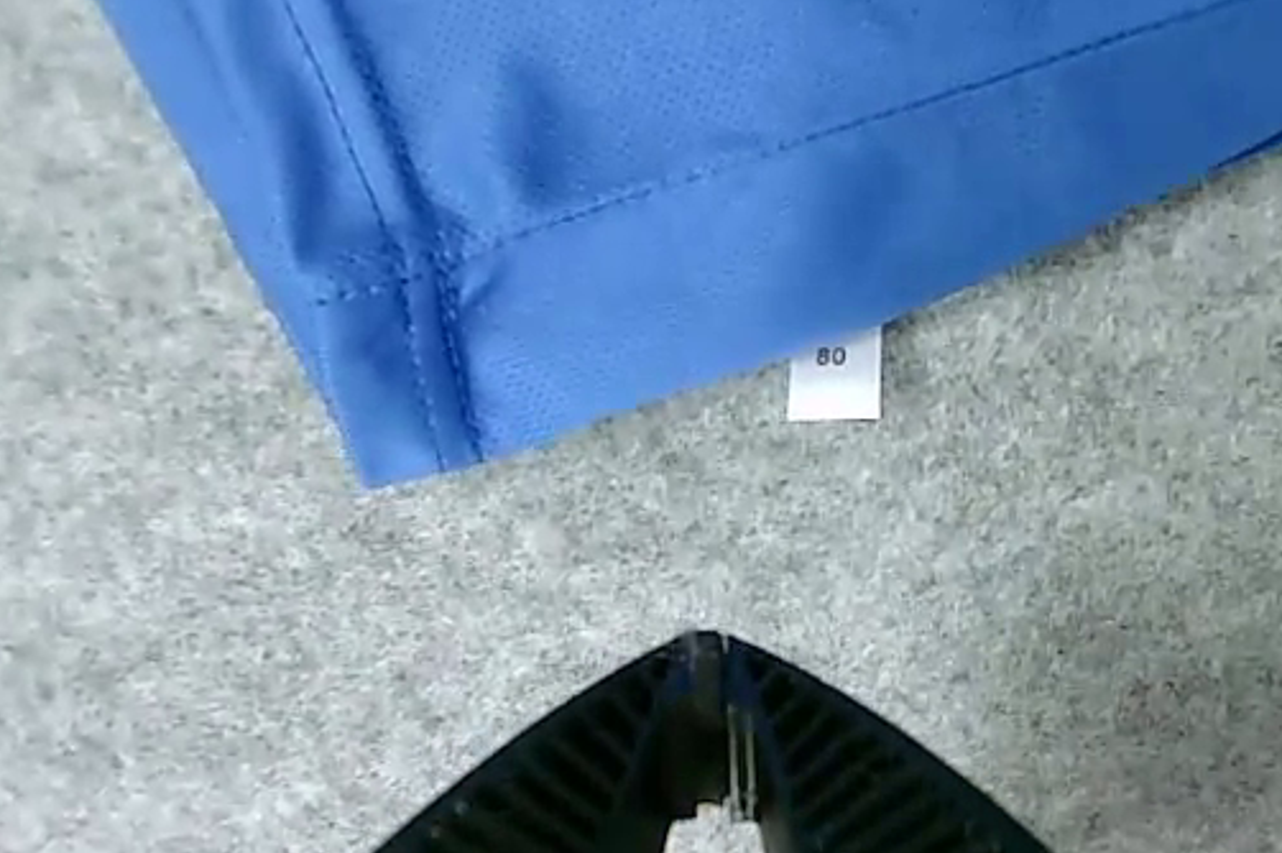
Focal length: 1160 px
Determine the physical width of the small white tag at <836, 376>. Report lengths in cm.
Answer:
1.4 centimeters
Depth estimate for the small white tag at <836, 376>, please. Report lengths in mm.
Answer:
179 millimeters
